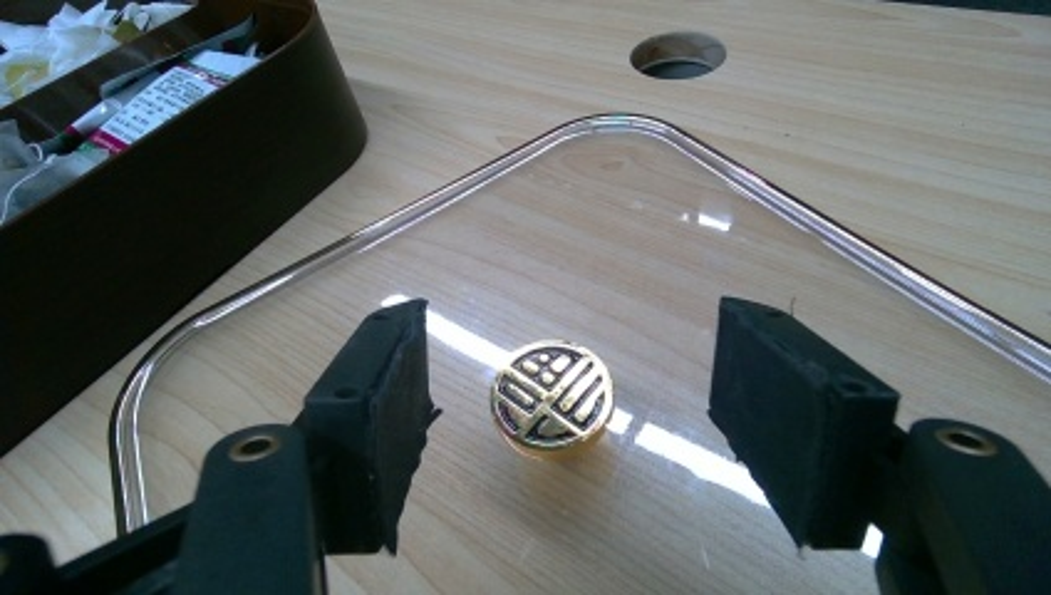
Query: Judging by the image, how wide do you think the gold knob @ (554,400) is in millimetres?
Result: 32 millimetres.
